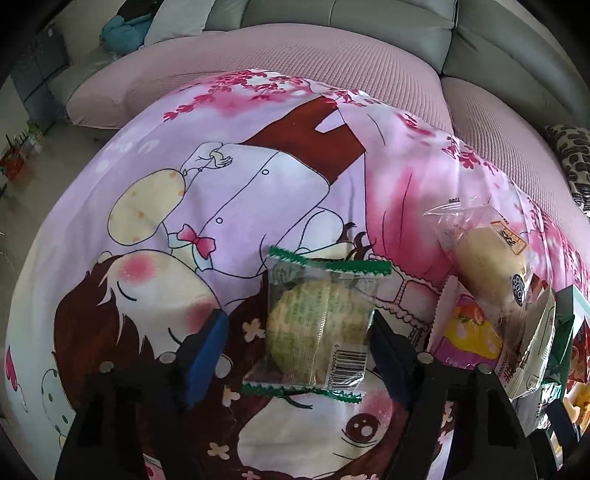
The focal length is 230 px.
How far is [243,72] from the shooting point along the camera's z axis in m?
0.23

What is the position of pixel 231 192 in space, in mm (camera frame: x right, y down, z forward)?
(-39, -38, 134)

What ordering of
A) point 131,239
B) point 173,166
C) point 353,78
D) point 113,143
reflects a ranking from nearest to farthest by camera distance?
point 131,239 < point 173,166 < point 113,143 < point 353,78

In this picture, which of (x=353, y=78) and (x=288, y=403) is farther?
(x=353, y=78)

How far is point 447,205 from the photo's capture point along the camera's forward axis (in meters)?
0.14

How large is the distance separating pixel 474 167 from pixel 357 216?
0.568ft

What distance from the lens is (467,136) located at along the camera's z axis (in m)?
0.26

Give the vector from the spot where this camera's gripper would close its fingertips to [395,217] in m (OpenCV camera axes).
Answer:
(0.068, -0.059, 0.007)

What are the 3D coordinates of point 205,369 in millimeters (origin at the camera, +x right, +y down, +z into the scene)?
(-35, 45, 77)

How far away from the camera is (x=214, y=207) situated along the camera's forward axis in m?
0.13

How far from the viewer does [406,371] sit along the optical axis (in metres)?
0.07

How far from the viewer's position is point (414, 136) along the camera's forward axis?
18.2cm

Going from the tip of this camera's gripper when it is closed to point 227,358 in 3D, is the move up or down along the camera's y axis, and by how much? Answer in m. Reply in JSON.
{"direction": "down", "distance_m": 0.021}

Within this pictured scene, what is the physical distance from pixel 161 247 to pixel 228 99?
17.7 cm

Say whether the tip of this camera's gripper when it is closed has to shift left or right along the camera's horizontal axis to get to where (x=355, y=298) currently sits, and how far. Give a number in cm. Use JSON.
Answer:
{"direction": "right", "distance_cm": 2.8}

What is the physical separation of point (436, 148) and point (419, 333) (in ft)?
0.59

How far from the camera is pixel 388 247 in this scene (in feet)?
0.43

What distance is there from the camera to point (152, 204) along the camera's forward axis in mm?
131

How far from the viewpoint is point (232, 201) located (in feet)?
0.43

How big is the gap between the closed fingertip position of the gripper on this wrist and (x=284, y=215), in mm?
58

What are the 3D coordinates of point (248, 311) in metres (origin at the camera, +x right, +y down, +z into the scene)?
(-0.024, 0.031, 0.117)

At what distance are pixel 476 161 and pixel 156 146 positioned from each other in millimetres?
329

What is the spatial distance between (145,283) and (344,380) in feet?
0.40

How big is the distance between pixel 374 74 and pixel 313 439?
0.46 metres

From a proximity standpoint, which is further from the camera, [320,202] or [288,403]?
[320,202]

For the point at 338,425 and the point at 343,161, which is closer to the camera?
the point at 338,425

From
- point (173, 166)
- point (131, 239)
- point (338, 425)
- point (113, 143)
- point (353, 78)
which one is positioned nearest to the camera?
point (338, 425)
